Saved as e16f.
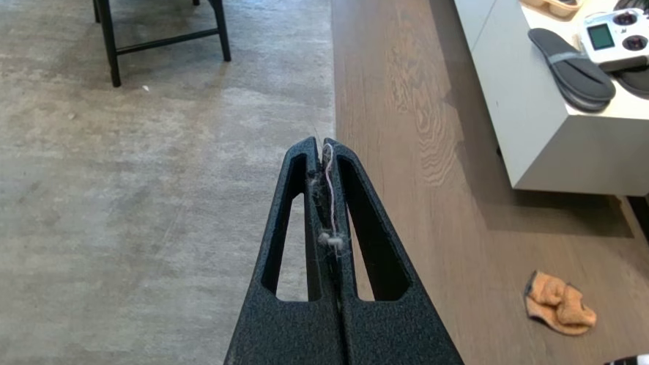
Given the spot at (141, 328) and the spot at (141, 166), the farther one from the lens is the spot at (141, 166).
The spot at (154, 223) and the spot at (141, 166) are 0.7 ft apart.
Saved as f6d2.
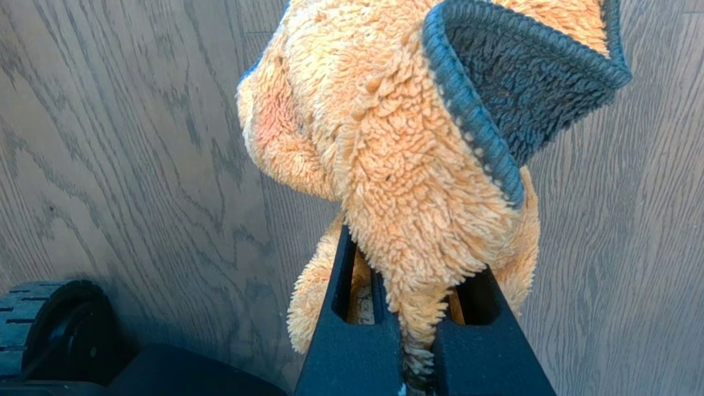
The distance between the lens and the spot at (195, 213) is 1.5 ft.
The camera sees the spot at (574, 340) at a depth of 1.7 ft.
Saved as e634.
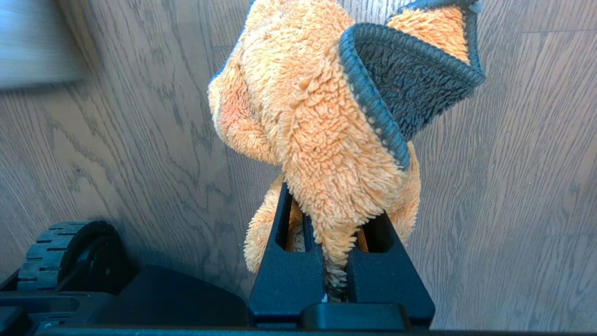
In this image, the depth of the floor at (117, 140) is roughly 1.4 ft.
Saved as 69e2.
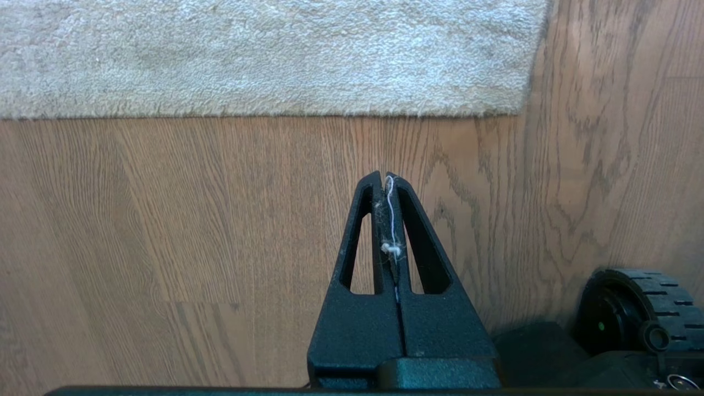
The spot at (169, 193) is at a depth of 1.6 ft.
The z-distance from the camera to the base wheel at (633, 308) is 1.4 ft.
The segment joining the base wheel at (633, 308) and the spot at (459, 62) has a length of 1.2 ft.
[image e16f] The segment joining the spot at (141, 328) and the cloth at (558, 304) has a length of 3.5 ft.
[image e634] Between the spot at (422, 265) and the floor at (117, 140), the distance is 1.8 ft.
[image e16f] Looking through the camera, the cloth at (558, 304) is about 4.2 ft away.
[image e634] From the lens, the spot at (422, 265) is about 1.7 ft away.
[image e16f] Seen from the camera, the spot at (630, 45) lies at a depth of 4.0 ft.
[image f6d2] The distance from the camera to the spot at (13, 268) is 1.6 ft.
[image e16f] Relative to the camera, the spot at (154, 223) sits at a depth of 4.2 ft.
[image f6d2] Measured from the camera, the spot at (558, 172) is 1.4 ft away.
